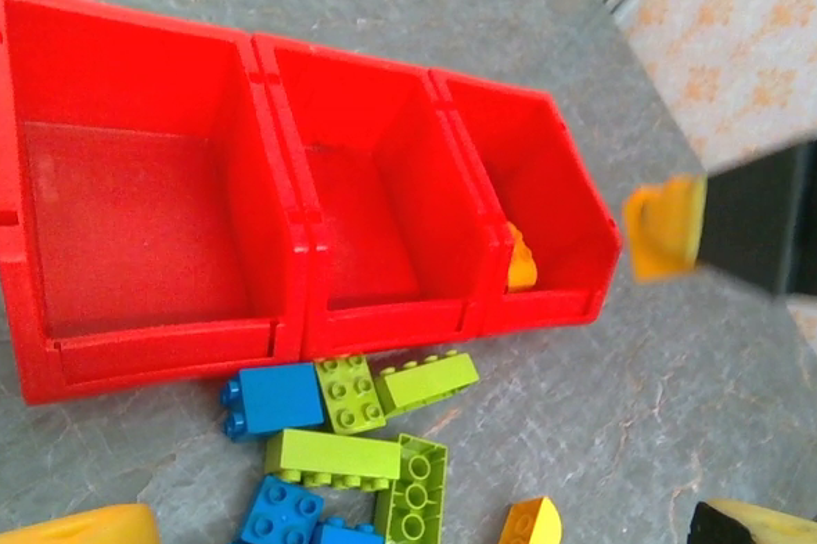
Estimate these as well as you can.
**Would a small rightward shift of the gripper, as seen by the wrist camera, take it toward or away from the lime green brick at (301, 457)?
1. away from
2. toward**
1

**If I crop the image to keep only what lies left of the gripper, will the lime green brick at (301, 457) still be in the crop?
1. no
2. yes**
2

